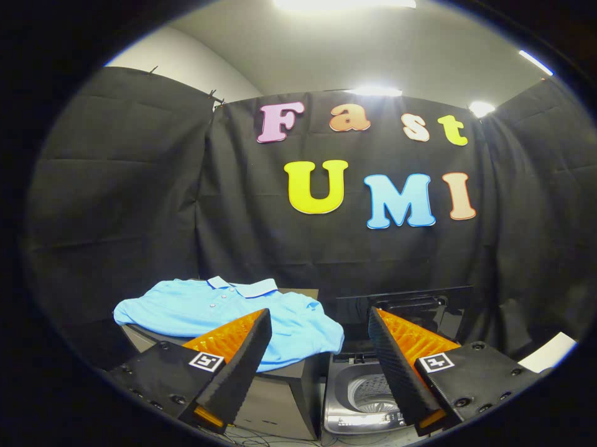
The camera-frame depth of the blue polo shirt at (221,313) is 29.5 centimetres.
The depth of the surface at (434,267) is 82.2 centimetres.
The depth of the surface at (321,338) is 23.3 centimetres.
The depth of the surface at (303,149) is 101.8 centimetres.
